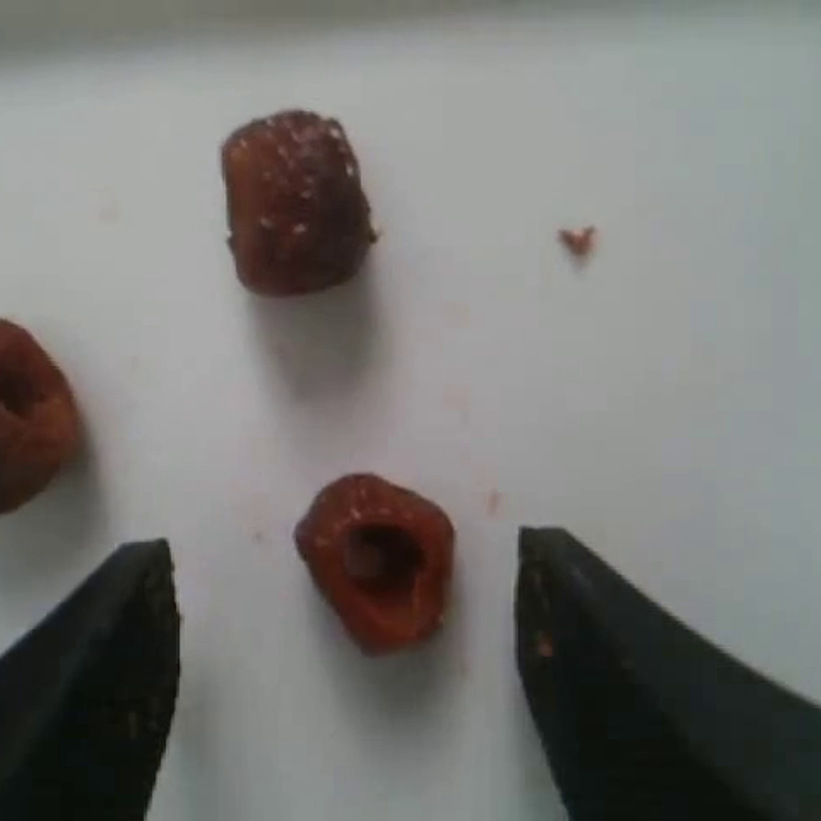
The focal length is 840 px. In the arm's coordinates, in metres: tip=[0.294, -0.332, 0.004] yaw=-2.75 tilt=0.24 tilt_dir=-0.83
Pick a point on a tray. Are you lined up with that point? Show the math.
Tray: pixel (676, 378)
Spot straight below the gripper: (344, 587)
Gap right in the picture ≈ 0.049 m
Gap up in the picture ≈ 0.030 m
Picture right, in the arm's axes = (cos(yaw), sin(yaw)) = (cos(-2.75), sin(-2.75)) = (-0.924, -0.382)
Picture up, in the arm's axes = (-sin(yaw), cos(yaw)) = (0.382, -0.924)
Move = gap right × picture right + gap up × picture up = 0.049 × (-0.924, -0.382) + 0.030 × (0.382, -0.924) = (-0.034, -0.046) m
Goal = tip + move = (0.294, -0.332) + (-0.034, -0.046) = (0.260, -0.378) m
Length of the move = √((-0.034)² + (-0.046)²) = 0.057 m
Lined up (within 0.02 m)? 0.057 ≥ 0.02, so no
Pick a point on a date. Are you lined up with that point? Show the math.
Date: pixel (380, 558)
Spot straight below the gripper: (344, 587)
Gap right in the picture ≈ 0.005 m
Gap up in the picture ≈ 0.002 m
Picture right, in the arm's axes = (cos(yaw), sin(yaw)) = (cos(-2.75), sin(-2.75)) = (-0.924, -0.382)
Picture up, in the arm's axes = (-sin(yaw), cos(yaw)) = (0.382, -0.924)
Move = gap right × picture right + gap up × picture up = 0.005 × (-0.924, -0.382) + 0.002 × (0.382, -0.924) = (-0.004, -0.004) m
Goal = tip + move = (0.294, -0.332) + (-0.004, -0.004) = (0.290, -0.336) m
Length of the move = √((-0.004)² + (-0.004)²) = 0.006 m
Lined up (within 0.02 m)? 0.006 < 0.02, so yes
